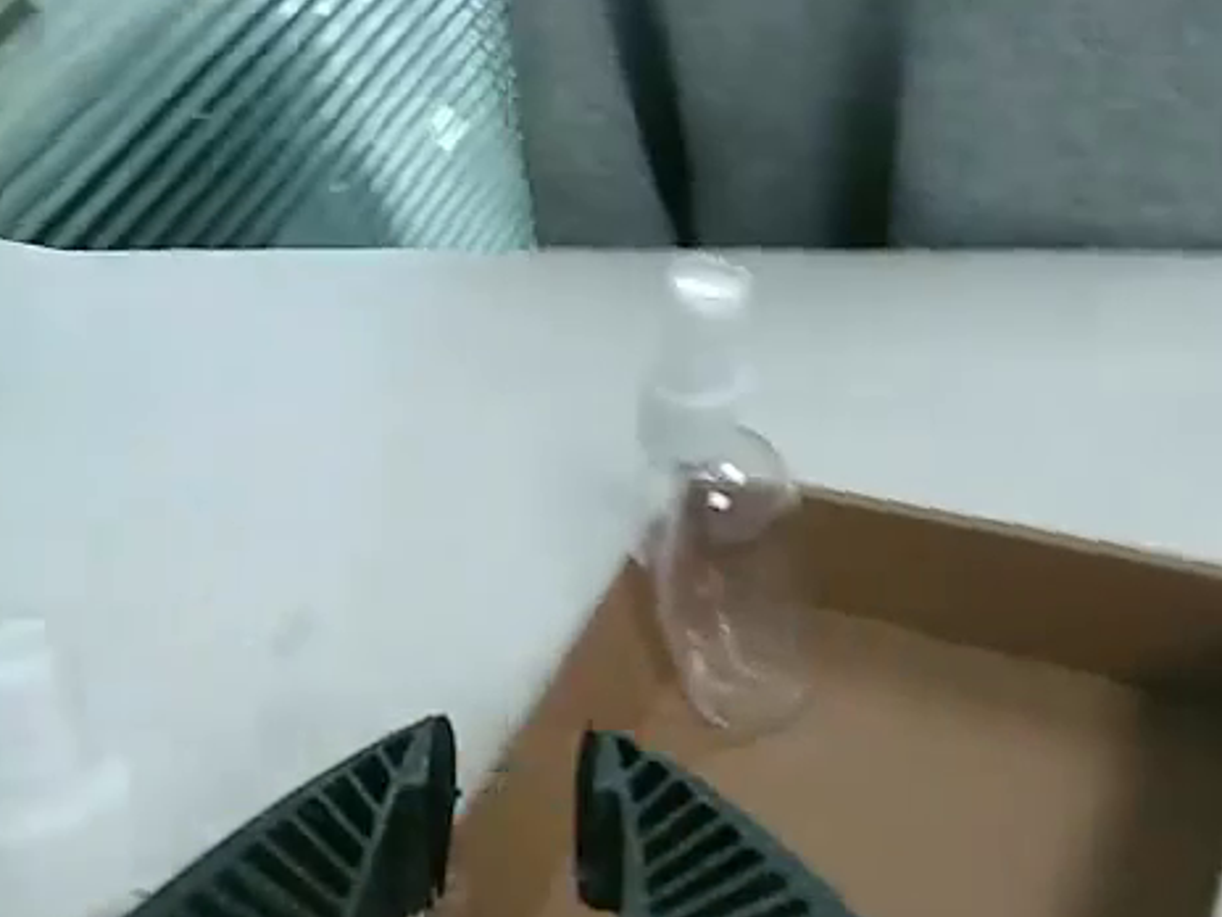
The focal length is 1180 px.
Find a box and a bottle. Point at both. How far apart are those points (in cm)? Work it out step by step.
Box: pixel (1015, 765), depth ≈ 30.5 cm
Bottle: pixel (728, 501), depth ≈ 27.9 cm
Offset across the image ≈ 10.2 cm
Depth offset = 30.5 − 27.9 = 2.6 cm
Total distance = √(offset across the image² + depth offset²) = √(10.2² + 2.6²) = 10.5 cm
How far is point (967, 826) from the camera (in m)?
0.30
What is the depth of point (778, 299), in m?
0.45
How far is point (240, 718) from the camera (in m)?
0.40
